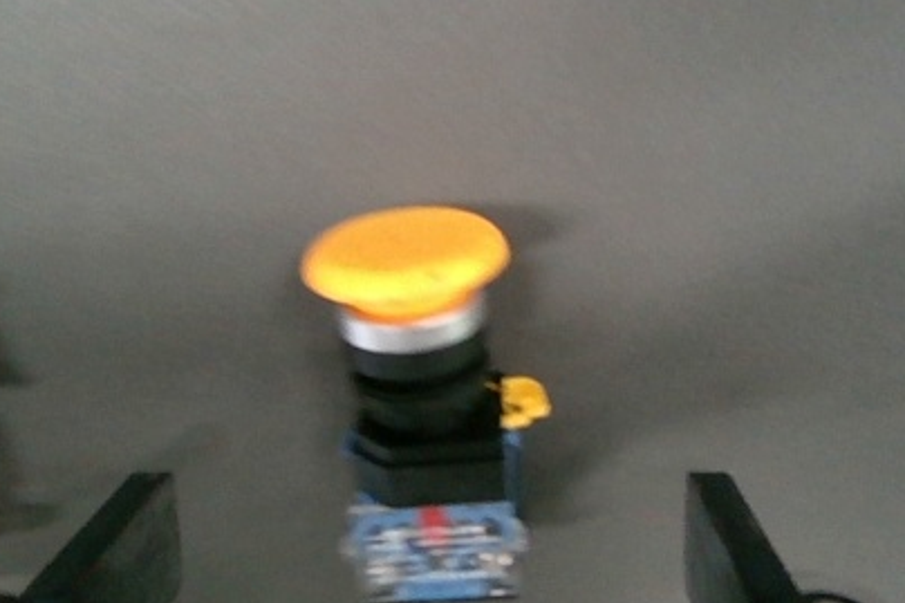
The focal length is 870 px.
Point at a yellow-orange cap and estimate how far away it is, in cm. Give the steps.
Pixel: (404, 263)
Edges: (305, 283), (507, 243)
Size in pixels = sqrt((507 - 305)^2 + (283 - 243)^2) = 206 px
Actual size: about 3.9 cm
Depth = focal length * actual size / size in pixels = 870 * 3.9 / 206 = 16.5 cm
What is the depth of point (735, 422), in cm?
19.7
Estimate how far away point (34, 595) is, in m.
0.115
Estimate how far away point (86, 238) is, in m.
0.188
